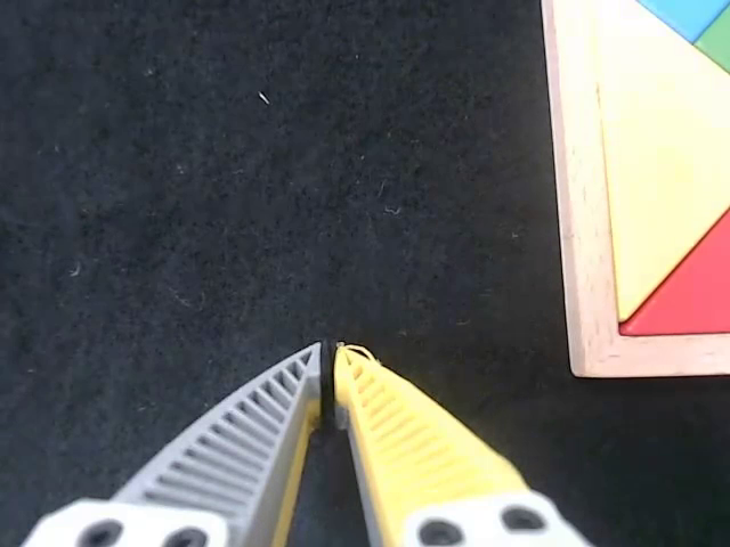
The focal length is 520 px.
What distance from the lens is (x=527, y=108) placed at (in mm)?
145

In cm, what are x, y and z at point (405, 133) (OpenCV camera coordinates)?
(1.5, -3.7, 14.6)

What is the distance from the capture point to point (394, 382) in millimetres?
113

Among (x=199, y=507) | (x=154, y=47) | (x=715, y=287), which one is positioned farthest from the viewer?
(x=154, y=47)

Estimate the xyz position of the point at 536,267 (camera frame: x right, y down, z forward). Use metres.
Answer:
(0.049, 0.000, 0.140)

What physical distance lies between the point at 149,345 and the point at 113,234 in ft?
0.110

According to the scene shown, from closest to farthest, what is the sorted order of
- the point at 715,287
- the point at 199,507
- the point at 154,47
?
1. the point at 199,507
2. the point at 715,287
3. the point at 154,47

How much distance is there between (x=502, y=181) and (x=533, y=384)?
5.5 centimetres

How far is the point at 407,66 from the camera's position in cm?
14.9

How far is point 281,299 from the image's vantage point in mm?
143

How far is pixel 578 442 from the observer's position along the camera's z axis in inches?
5.28

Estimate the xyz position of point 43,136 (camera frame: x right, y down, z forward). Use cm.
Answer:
(-9.0, -3.8, 15.2)

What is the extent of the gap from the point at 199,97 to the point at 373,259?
6.9 centimetres

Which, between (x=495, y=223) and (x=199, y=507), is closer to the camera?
(x=199, y=507)

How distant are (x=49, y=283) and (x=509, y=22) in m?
0.149

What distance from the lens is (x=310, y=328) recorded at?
141 mm

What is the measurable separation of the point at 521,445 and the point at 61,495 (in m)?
0.123

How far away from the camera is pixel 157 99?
0.152m

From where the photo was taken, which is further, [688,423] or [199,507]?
[688,423]

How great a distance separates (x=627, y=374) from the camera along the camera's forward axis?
13.3 centimetres

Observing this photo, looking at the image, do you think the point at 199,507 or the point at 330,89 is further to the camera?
the point at 330,89

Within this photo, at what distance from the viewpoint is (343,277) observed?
0.142 m

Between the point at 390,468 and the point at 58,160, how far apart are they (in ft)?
0.421
